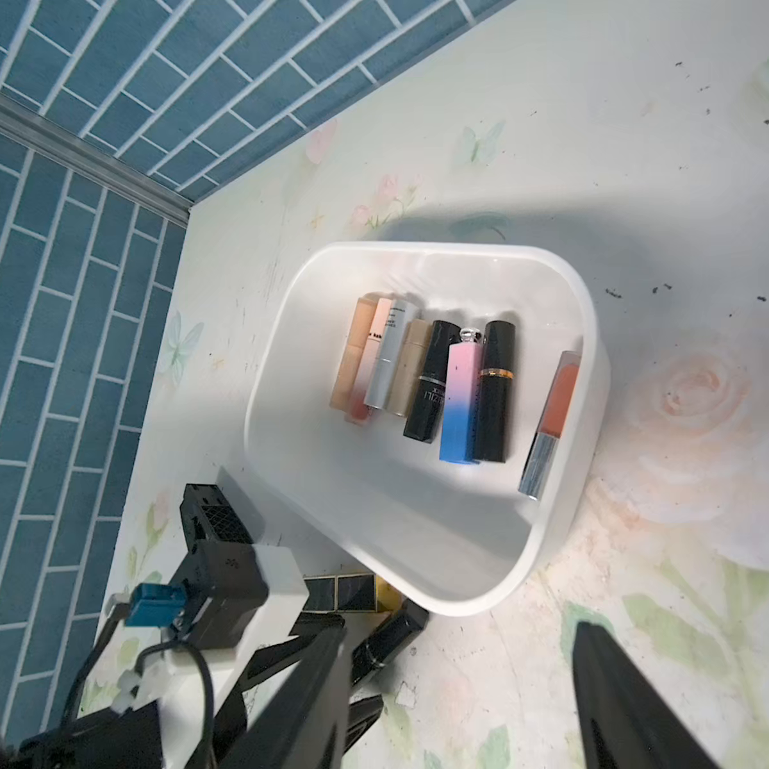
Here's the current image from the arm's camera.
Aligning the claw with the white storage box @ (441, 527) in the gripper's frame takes 1 cm to the left and 11 cm down.
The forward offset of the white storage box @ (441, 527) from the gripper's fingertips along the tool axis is 16 cm.
